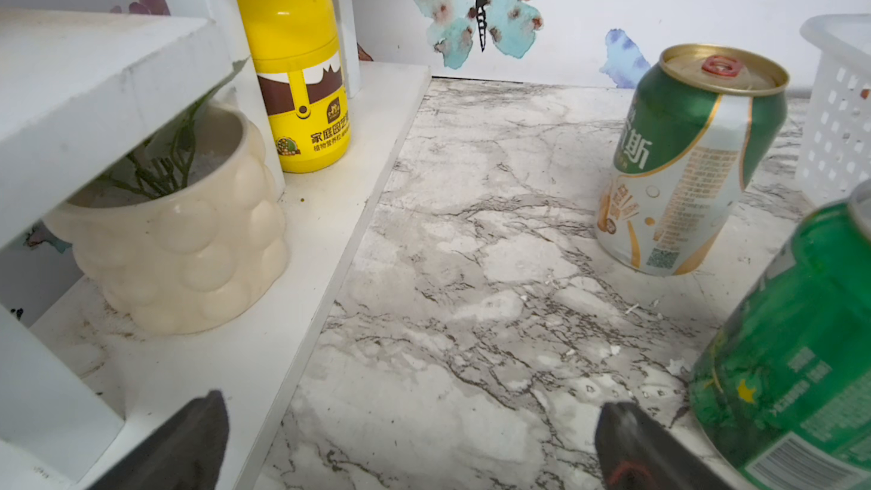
From the wrist camera view, how far is the bright green can located at (835,382) from the fingertips? Tell me briefly. Estimated at 13 cm.
